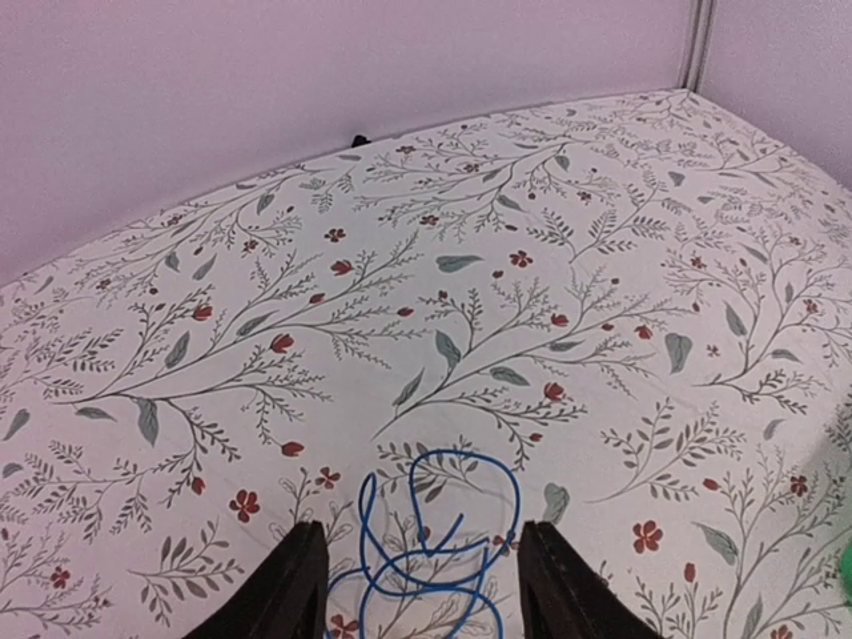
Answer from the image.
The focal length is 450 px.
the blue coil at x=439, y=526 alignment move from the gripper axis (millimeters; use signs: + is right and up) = 8, -86
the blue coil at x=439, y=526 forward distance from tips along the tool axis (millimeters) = 71
